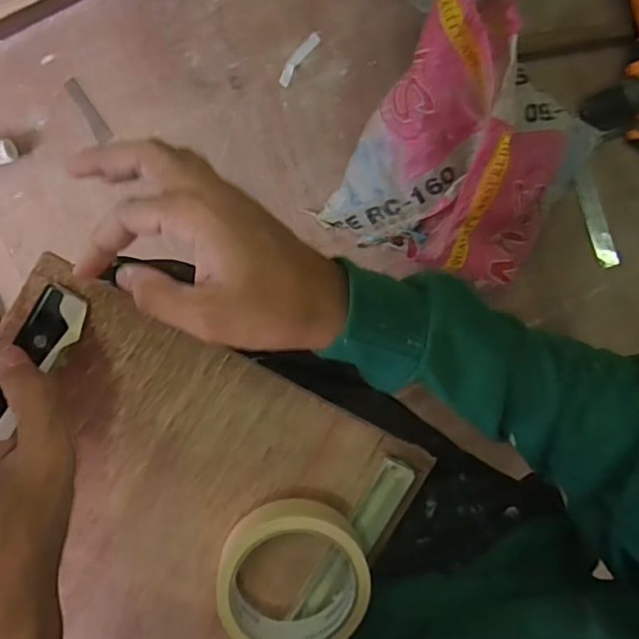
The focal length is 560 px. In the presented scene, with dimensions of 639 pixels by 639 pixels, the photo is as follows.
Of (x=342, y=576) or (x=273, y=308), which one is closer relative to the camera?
(x=273, y=308)

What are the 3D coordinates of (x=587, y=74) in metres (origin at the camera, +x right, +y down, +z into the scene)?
(0.362, -0.332, 0.739)

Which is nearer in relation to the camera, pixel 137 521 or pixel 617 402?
pixel 617 402

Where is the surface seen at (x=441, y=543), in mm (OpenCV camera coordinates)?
(89, 163, 415)

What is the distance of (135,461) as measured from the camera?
0.352 m

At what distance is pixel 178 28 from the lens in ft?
2.461

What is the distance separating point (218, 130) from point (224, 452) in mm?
558

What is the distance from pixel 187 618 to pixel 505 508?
24.0 centimetres

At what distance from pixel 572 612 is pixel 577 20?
0.736 metres

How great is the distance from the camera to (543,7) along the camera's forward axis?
29.50 inches

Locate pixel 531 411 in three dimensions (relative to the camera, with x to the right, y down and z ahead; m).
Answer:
(0.123, 0.053, 0.328)

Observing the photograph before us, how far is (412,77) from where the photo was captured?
2.092 ft

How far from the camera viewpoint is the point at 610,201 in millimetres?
762

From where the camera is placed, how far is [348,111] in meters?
0.747

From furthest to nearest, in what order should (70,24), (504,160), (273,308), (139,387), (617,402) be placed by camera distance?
(70,24)
(504,160)
(139,387)
(617,402)
(273,308)

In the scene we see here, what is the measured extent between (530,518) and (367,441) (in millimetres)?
143

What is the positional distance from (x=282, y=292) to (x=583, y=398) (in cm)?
18.0

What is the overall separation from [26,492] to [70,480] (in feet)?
0.070

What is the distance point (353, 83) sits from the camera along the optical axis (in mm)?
739

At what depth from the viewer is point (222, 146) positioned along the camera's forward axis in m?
0.790

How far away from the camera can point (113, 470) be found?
35.2 centimetres

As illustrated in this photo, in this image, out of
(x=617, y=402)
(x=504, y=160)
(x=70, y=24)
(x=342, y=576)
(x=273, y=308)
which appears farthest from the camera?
(x=70, y=24)

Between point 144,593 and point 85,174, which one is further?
point 144,593
